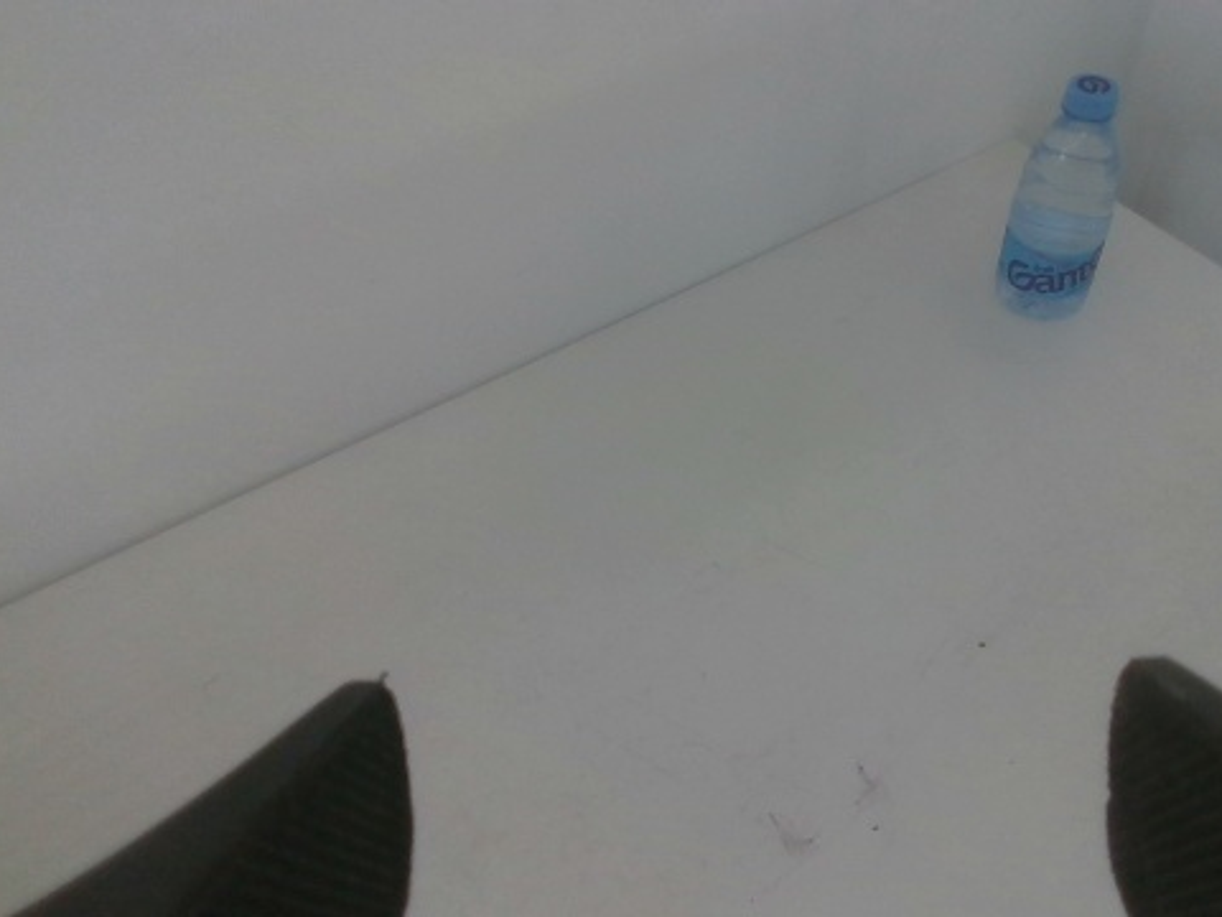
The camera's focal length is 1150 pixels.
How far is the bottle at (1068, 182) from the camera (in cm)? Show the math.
Physical size ≈ 16.4 cm
Edge pixels: (1034, 318), (1095, 76)
Size in pixels = sqrt((1095 - 1034)^2 + (318 - 76)^2) = 250 px
Depth = focal length * physical size / size in pixels = 1150 * 16.4 / 250 = 75.4 cm
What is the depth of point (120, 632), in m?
0.641
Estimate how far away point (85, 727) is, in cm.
60.4
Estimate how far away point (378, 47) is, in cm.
57.1
